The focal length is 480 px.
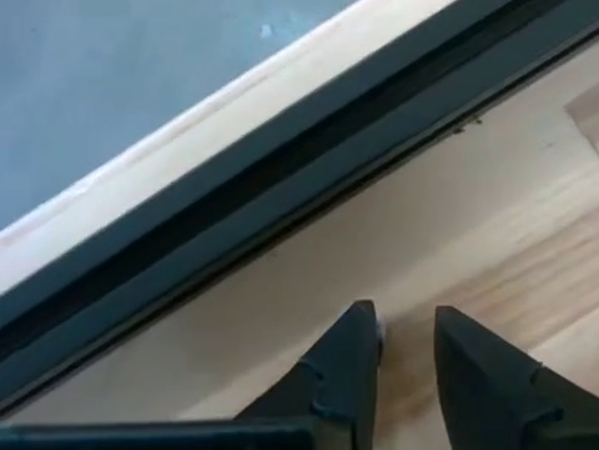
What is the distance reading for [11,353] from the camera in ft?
0.420

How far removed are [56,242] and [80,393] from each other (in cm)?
4.3

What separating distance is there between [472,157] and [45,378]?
0.126 m

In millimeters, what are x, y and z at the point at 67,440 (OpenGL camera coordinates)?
(-17, -16, -37)

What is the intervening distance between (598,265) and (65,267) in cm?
13.0

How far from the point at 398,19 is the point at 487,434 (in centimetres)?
9.0

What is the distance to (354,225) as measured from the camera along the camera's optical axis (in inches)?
4.90

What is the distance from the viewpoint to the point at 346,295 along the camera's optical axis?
0.123 m

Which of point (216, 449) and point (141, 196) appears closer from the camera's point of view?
point (216, 449)

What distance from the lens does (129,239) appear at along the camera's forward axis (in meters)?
0.121

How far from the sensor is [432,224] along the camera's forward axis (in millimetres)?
120

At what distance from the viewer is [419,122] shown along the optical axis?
11.7cm

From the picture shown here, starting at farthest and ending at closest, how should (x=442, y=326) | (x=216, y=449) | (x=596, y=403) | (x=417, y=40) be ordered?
(x=417, y=40)
(x=442, y=326)
(x=596, y=403)
(x=216, y=449)

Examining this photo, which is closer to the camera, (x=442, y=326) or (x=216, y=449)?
(x=216, y=449)

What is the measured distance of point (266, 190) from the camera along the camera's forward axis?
11.9cm

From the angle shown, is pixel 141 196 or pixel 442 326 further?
pixel 141 196

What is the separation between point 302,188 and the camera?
0.120m

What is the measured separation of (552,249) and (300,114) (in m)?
0.070

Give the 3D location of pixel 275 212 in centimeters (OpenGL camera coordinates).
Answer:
(-0.5, 0.3, -12.2)

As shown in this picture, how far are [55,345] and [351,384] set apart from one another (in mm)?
92

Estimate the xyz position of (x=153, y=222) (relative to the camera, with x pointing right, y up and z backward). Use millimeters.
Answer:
(-34, 0, -120)

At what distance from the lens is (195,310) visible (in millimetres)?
131

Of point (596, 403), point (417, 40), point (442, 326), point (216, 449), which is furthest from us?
point (417, 40)
